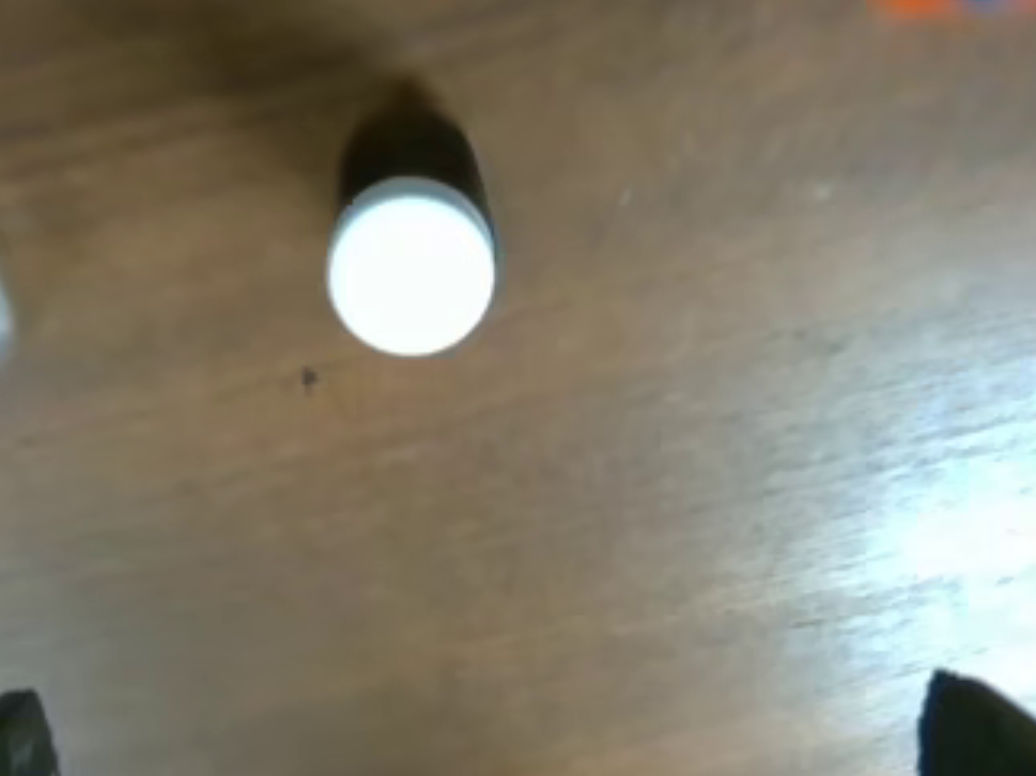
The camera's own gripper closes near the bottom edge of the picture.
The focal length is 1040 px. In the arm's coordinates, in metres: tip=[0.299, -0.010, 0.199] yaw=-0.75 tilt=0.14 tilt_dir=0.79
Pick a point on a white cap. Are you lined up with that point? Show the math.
White cap: at (415, 254)
Spot straight below the gripper: (448, 279)
Gap right in the image: about -0.006 m
Gap up in the image: about 0.027 m
Image right, in the arm's axes = (cos(yaw), sin(yaw)) = (cos(-0.75), sin(-0.75)) = (0.732, -0.682)
Image up, in the arm's axes = (-sin(yaw), cos(yaw)) = (0.682, 0.732)
Move = gap right * image right + gap up * image up = -0.006 * (0.732, -0.682) + 0.027 * (0.682, 0.732) = (0.014, 0.024) m
Target = tip + move = (0.299, -0.010) + (0.014, 0.024) = (0.313, 0.014) m
Distance to move = sqrt(0.014^2 + 0.024^2) = 0.028 m
Lined up (within 0.02 m)? 0.028 >= 0.02, so no
